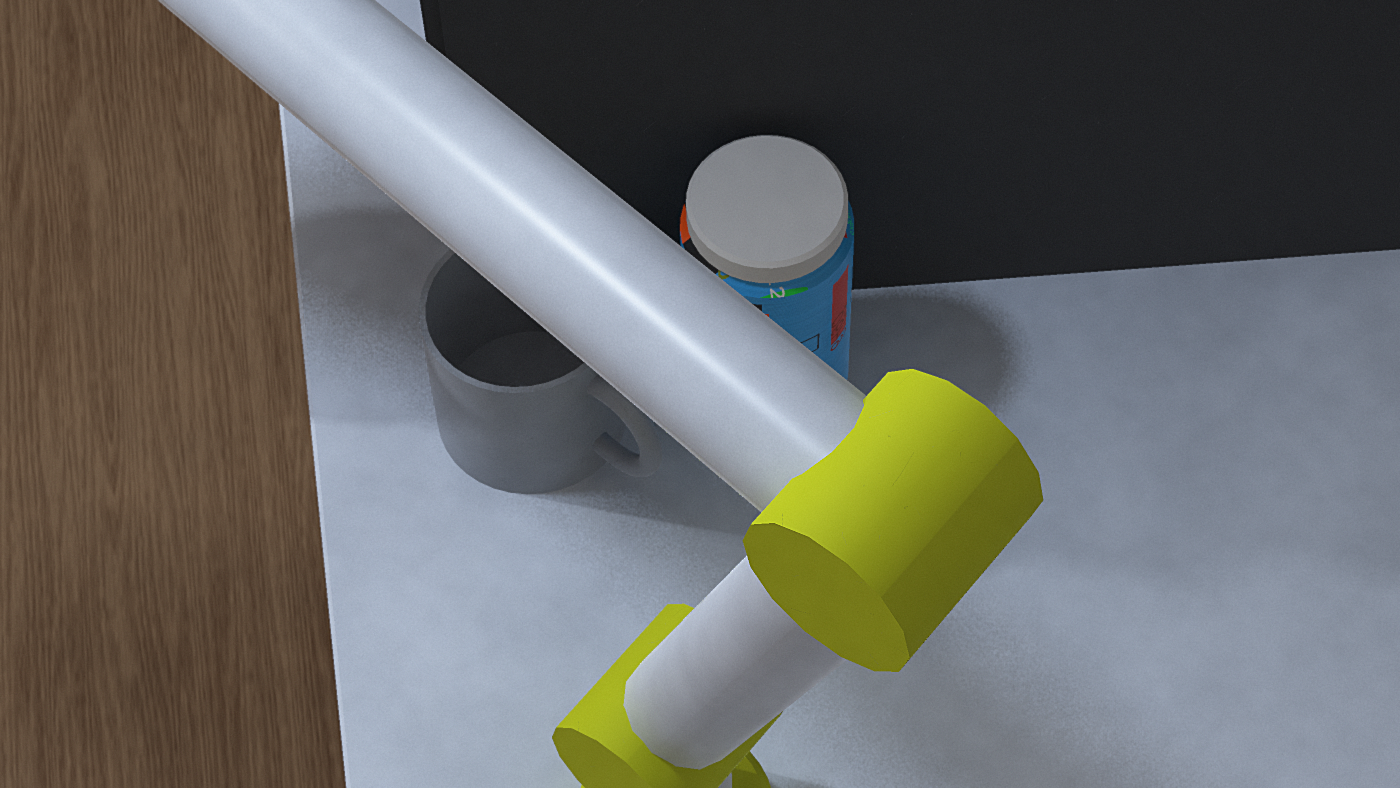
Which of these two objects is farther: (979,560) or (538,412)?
(538,412)

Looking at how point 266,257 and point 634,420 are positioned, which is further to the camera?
point 266,257

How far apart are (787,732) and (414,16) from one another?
0.428m

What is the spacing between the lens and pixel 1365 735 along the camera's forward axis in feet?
4.247

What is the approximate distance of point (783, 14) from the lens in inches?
48.76

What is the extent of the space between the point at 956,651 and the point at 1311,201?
267 millimetres

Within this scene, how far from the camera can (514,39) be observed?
123.9 cm

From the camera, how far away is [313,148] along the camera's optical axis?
146.5 cm

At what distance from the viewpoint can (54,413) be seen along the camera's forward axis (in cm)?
226.6

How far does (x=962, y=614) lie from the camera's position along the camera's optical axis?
4.357 feet

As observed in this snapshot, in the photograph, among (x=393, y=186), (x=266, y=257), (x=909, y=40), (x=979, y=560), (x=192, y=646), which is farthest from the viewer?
(x=266, y=257)

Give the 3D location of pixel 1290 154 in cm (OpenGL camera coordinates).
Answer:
(26.1, 10.6, -135.0)

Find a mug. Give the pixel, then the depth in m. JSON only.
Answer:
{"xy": [525, 420], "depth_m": 1.309}

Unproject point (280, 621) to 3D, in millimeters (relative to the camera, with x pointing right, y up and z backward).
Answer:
(-299, -162, -2172)

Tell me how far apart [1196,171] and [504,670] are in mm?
377

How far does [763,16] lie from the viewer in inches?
48.77

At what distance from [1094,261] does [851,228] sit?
0.173 metres

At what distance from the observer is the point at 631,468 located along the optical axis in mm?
1335
